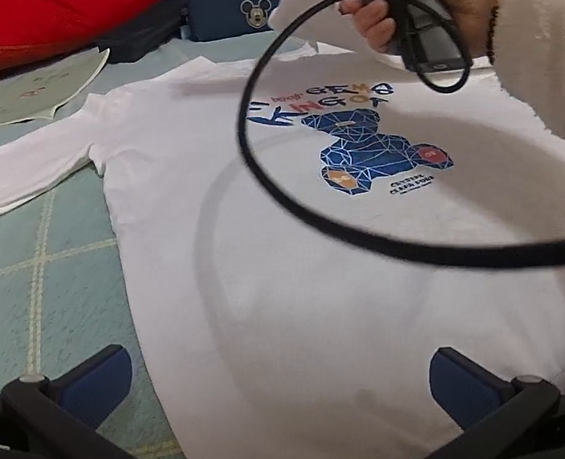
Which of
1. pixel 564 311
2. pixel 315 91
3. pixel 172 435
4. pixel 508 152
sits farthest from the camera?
pixel 315 91

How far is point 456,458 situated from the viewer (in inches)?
2.56

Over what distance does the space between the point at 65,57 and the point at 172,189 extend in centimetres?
51.3

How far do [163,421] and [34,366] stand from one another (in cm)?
7.9

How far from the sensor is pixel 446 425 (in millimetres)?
180

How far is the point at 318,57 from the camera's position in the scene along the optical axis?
1.677 feet

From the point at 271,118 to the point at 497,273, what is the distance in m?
0.24

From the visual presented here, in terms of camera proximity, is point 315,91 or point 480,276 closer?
point 480,276

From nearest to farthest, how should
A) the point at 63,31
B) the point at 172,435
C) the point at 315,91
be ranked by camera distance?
the point at 172,435 < the point at 315,91 < the point at 63,31

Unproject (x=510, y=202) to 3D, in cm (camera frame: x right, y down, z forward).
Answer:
(16.2, -2.0, 29.8)

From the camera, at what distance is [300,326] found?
224 mm

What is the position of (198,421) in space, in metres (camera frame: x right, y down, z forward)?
(-0.036, 0.082, 0.184)

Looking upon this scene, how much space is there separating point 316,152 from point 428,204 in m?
0.10

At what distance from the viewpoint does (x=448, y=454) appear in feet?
0.22

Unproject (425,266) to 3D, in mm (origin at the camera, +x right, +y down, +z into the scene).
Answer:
(81, 21, 250)

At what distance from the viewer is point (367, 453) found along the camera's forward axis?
172mm

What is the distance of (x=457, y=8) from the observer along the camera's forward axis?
9.67 inches

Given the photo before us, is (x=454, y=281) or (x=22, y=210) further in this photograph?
(x=22, y=210)

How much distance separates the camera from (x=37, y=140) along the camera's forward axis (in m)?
0.41

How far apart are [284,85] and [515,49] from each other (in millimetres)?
273

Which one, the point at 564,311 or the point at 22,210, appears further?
the point at 22,210

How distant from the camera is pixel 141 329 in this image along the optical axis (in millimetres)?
220

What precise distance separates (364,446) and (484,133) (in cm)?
29.8
